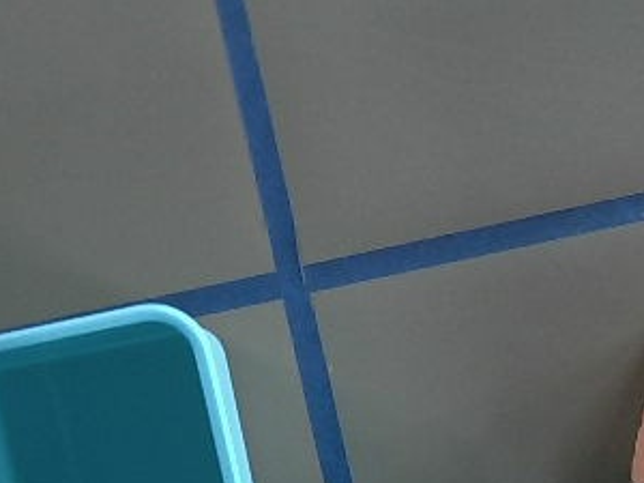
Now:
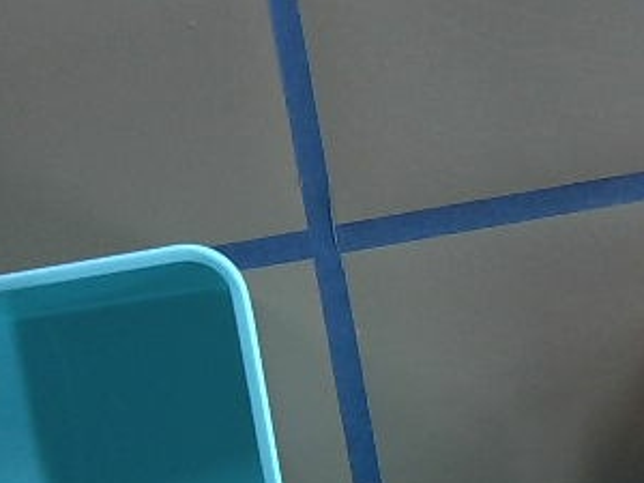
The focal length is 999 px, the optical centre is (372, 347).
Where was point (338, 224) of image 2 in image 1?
[305, 264]
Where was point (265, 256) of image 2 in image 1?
[234, 299]
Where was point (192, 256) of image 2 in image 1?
[153, 315]
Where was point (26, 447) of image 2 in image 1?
out of view
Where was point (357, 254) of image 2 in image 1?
[325, 293]
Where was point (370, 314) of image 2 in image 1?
[341, 352]
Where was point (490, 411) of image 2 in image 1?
[463, 441]
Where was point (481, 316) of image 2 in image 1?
[451, 349]
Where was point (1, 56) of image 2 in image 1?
out of view
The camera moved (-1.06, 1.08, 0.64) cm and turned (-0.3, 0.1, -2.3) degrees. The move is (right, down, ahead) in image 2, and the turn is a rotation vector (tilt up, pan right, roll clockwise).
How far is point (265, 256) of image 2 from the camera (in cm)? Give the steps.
In image 1: (234, 299)
Lens distortion: small
With the camera's turn undone = (234, 299) rotated by (0.3, -0.1, 2.3) degrees = (234, 288)
Parallax in y = 288 - 256 = 32 px
Pixels from centre = 288 - 347 = -59 px
Depth = (focal length * move down - pixels from centre * move ahead) / parallax = (999 * 1.08 - (-59) * 0.64) / 32 = (1078.92 - (-37.76)) / 32 = 1116.68 / 32 = 34.9 cm
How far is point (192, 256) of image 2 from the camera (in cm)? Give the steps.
In image 1: (153, 315)
Lens distortion: small
With the camera's turn undone = (153, 315) rotated by (0.3, -0.1, 2.3) degrees = (153, 301)
Parallax in y = 301 - 256 = 45 px
Pixels from centre = 301 - 347 = -46 px
Depth = (focal length * move down - pixels from centre * move ahead) / parallax = (999 * 1.08 - (-46) * 0.64) / 45 = (1078.92 - (-29.44)) / 45 = 1108.36 / 45 = 24.6 cm
